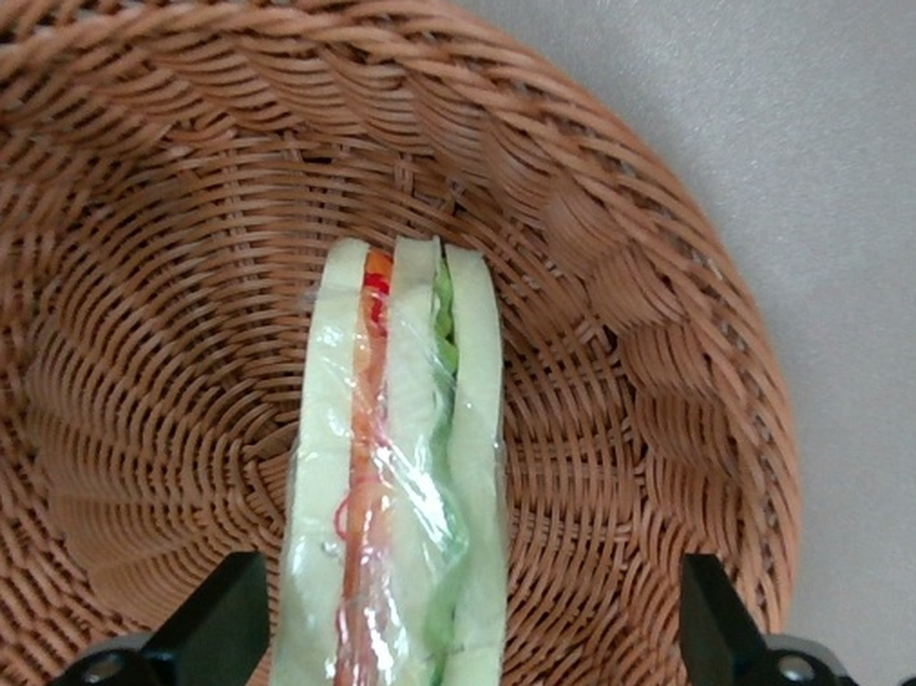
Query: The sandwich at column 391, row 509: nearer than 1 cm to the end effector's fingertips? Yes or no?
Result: No.
